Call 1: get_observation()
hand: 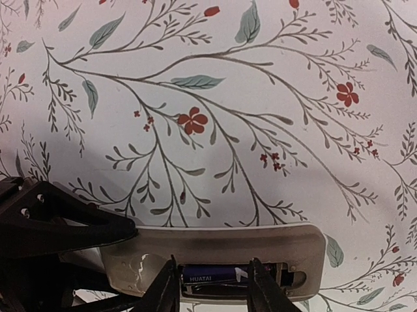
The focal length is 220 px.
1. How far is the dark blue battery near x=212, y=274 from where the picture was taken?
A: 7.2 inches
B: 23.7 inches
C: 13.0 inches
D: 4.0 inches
D
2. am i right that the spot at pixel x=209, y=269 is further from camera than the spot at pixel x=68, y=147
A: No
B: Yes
A
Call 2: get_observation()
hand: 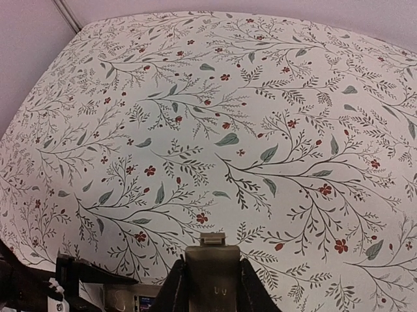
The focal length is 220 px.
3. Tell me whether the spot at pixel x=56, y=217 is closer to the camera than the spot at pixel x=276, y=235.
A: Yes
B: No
B
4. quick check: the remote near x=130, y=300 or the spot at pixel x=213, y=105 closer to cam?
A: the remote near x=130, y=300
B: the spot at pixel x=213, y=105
A
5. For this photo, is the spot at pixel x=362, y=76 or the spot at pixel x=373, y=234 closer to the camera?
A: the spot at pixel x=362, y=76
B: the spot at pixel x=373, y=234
B
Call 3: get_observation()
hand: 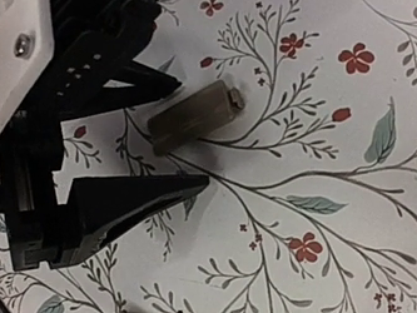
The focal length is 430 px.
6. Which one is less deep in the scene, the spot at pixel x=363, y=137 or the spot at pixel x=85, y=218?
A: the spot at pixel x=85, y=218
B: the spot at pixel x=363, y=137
A
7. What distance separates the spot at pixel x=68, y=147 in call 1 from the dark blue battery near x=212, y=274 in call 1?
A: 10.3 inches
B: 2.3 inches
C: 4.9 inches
C
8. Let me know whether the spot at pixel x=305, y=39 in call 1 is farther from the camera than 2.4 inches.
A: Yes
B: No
A
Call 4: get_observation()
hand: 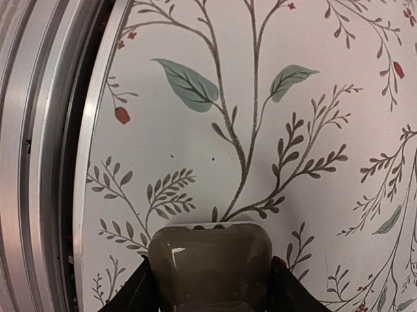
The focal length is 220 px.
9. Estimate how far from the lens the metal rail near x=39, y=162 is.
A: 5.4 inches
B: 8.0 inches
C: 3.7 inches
C
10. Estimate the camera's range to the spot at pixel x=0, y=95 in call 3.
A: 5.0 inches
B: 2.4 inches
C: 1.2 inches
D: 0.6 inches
A
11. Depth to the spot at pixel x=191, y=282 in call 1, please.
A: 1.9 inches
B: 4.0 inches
B
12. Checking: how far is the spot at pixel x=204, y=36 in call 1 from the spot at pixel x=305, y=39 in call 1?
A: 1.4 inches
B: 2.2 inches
B
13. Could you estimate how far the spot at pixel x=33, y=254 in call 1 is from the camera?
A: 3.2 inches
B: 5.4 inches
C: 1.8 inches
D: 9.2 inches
A
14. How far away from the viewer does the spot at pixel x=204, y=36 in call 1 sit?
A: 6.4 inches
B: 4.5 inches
B
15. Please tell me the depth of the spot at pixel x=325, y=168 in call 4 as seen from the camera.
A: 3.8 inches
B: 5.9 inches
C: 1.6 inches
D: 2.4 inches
A
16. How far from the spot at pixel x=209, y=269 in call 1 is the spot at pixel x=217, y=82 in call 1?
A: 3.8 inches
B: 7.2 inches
A
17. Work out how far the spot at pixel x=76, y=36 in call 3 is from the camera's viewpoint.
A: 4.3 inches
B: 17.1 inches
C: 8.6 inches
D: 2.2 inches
A
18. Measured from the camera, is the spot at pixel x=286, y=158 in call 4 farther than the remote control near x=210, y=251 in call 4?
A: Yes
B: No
A
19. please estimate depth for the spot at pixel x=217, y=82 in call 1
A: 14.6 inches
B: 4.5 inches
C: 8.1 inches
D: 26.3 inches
B
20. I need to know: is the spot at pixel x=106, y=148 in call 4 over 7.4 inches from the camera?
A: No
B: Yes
A
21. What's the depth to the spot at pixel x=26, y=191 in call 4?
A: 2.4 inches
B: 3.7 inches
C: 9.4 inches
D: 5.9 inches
B
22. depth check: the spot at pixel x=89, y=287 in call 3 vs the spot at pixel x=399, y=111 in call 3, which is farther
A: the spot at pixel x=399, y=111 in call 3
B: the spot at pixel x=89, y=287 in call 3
B
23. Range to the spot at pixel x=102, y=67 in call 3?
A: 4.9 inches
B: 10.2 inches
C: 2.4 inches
A
